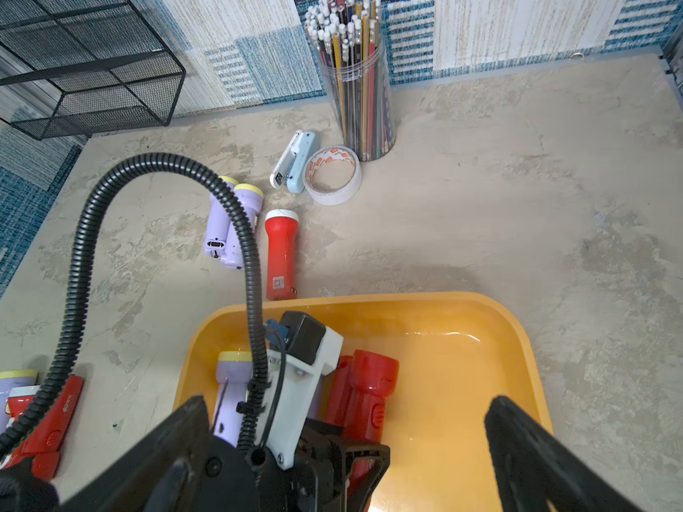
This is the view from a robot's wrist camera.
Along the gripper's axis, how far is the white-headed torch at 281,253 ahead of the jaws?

29.2 centimetres

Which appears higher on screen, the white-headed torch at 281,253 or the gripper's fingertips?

the white-headed torch at 281,253

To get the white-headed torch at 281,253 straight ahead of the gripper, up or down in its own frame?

down

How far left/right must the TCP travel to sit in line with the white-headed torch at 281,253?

9.6 centimetres to the left

